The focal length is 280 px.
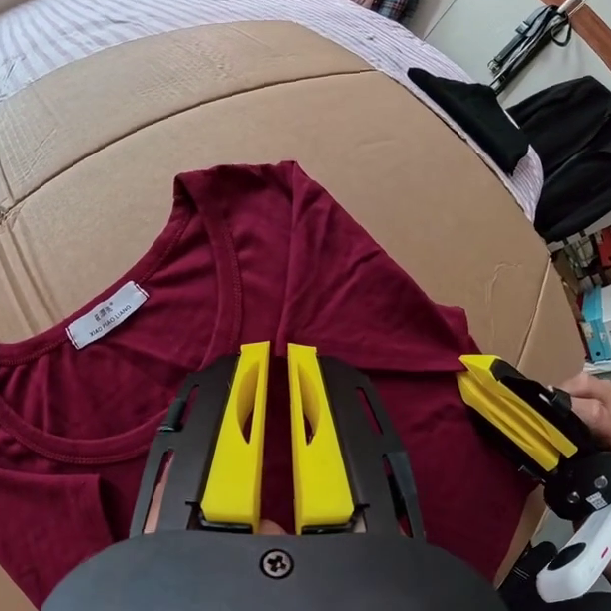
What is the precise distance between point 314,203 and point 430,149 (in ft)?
1.21

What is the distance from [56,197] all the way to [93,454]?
29.6 cm

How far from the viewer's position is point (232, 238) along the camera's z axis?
28.6cm

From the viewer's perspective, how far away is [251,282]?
276mm

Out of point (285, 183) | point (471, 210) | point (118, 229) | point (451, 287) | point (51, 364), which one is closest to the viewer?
point (51, 364)

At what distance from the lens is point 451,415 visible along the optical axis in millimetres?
308

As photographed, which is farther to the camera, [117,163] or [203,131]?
[203,131]

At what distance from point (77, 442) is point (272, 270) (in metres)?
0.25

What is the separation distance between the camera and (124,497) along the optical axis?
17.2 centimetres

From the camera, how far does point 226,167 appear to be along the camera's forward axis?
292mm

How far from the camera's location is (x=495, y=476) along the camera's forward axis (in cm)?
31.0

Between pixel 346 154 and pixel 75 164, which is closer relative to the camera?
pixel 75 164

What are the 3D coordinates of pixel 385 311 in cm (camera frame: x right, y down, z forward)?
(8.9, 0.5, 30.7)

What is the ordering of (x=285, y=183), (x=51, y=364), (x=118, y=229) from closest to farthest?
1. (x=51, y=364)
2. (x=118, y=229)
3. (x=285, y=183)

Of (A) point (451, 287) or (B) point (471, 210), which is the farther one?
(B) point (471, 210)

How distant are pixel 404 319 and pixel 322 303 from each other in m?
0.10

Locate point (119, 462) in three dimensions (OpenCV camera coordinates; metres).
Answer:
(-0.160, 0.133, 0.181)

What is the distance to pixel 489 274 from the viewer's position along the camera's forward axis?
43.3 centimetres

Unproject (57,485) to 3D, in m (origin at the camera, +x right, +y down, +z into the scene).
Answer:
(-0.214, 0.151, 0.145)

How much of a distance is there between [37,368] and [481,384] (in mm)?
470

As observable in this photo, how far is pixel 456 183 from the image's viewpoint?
49.0 centimetres

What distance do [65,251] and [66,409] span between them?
16.6cm

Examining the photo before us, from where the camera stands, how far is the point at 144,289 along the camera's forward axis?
0.24 meters
